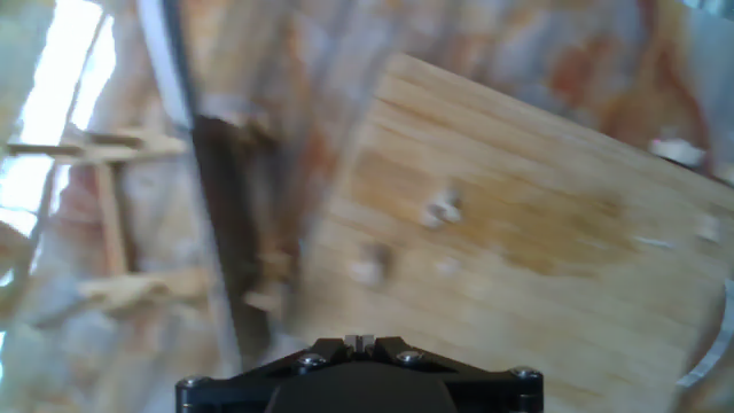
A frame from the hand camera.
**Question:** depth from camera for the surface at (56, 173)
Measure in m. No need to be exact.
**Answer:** I'd say 0.41 meters.

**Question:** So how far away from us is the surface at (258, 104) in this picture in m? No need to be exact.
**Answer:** About 0.40 meters.

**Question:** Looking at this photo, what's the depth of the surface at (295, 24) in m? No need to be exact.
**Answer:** I'd say 0.40 meters.

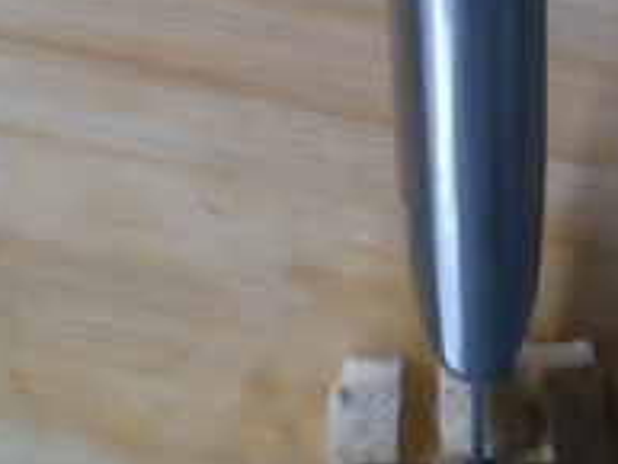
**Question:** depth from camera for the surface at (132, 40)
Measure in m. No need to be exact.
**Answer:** I'd say 0.30 meters.

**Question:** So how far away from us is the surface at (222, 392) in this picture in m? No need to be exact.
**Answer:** About 0.31 meters.

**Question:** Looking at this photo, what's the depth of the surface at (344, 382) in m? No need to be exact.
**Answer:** I'd say 0.30 meters.

